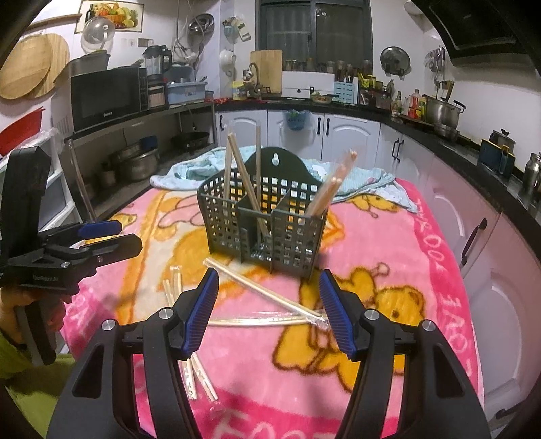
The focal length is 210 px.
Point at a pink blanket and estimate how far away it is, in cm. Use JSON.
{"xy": [284, 381], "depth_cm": 16.9}
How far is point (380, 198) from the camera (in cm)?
47.9
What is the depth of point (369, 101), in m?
1.433
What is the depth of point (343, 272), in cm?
29.7
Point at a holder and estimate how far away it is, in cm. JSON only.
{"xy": [290, 250], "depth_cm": 26.9}
